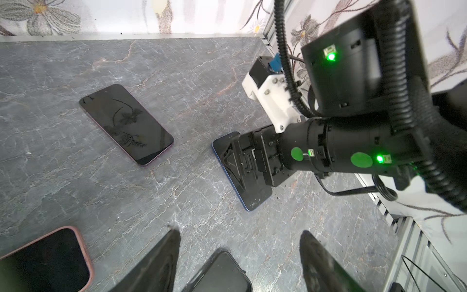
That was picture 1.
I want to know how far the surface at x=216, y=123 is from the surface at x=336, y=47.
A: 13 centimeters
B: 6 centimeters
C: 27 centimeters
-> C
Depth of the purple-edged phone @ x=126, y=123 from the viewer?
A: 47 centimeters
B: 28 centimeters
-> B
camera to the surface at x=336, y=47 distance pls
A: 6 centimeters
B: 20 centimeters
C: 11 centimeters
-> C
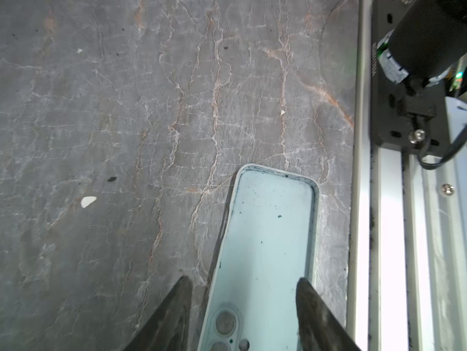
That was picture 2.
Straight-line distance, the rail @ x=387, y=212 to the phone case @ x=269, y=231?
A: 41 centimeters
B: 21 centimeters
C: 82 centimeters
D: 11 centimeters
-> D
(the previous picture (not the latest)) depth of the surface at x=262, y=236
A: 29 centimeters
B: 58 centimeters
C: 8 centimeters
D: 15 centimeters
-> A
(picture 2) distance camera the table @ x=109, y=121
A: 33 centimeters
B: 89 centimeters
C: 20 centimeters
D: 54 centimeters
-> C
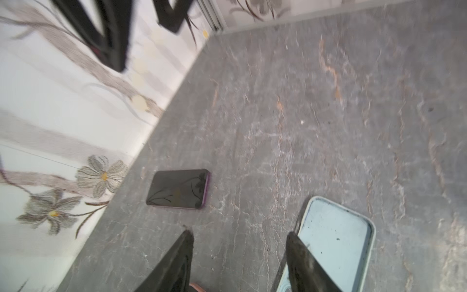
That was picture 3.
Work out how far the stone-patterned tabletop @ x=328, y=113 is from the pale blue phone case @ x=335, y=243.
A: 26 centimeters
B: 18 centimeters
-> B
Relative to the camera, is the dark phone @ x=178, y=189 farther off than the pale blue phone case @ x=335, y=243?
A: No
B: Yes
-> B
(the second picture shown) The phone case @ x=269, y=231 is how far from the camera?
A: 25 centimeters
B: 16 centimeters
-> B
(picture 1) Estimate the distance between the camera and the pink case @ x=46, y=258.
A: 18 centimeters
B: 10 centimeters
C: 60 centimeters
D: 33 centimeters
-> A
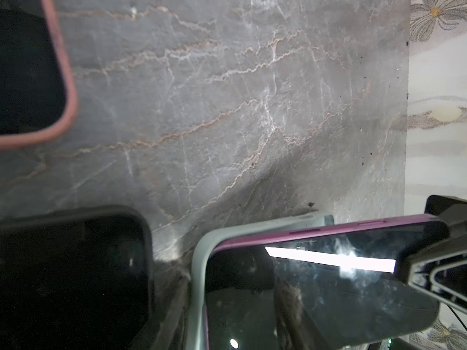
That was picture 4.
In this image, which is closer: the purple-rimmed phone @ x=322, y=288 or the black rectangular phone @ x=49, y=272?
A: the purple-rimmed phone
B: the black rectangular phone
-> B
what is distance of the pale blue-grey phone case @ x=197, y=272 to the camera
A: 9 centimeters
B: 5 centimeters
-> A
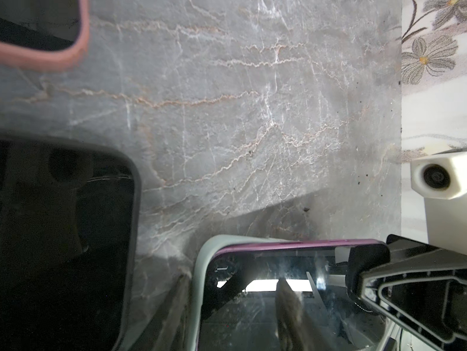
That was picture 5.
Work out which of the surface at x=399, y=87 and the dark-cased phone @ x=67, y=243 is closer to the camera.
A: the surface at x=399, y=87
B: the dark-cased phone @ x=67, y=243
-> B
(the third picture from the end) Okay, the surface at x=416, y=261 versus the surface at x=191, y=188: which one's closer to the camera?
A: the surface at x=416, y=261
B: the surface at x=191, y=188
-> A
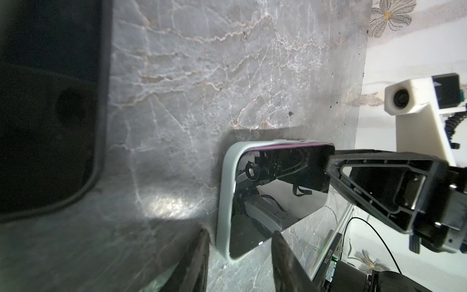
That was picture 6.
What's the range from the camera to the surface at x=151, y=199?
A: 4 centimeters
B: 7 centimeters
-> B
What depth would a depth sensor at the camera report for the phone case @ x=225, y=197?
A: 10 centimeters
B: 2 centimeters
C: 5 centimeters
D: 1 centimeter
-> A
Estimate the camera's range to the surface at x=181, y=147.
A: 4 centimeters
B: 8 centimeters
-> B
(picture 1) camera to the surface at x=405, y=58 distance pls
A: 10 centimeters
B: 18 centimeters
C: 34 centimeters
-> A
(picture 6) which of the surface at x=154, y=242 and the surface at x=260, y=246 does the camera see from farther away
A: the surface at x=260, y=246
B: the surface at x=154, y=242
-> A
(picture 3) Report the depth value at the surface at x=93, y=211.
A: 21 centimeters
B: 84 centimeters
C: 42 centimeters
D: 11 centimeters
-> C
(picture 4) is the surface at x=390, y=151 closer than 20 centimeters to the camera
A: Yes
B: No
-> B
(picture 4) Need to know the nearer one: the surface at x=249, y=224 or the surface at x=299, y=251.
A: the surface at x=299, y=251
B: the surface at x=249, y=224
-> A
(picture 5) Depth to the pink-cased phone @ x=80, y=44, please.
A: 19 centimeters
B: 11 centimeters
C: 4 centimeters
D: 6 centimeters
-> D
